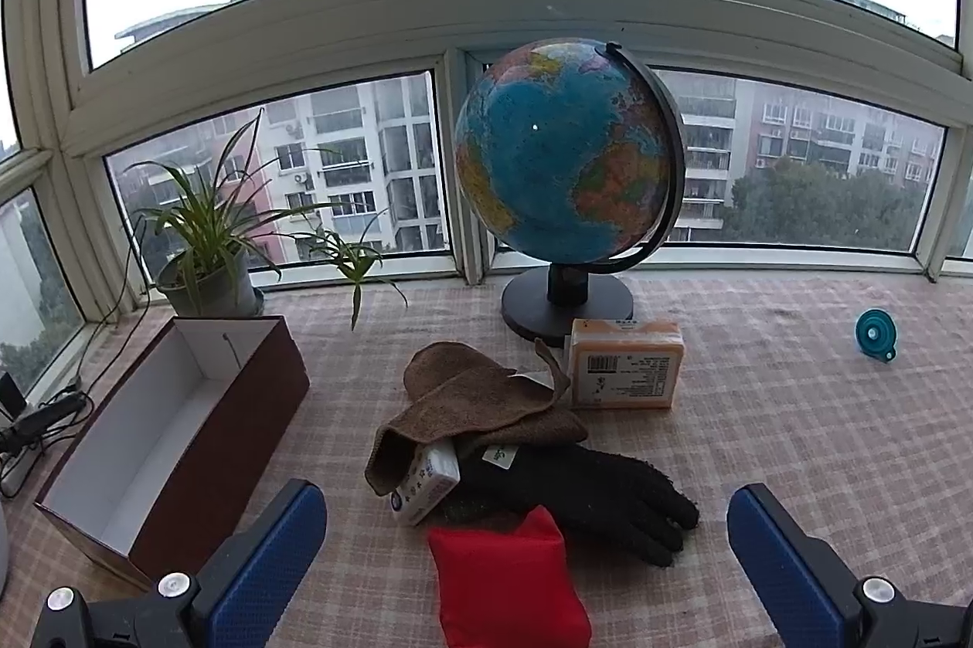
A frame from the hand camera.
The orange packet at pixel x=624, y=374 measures 11 centimetres across.
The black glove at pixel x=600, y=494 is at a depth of 36 centimetres.
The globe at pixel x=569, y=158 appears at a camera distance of 38 centimetres.
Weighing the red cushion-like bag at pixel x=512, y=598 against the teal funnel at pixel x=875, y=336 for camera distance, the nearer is the red cushion-like bag.
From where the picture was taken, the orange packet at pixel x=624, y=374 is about 45 centimetres away.
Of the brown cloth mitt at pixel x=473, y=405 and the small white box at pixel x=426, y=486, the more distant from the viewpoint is the brown cloth mitt.
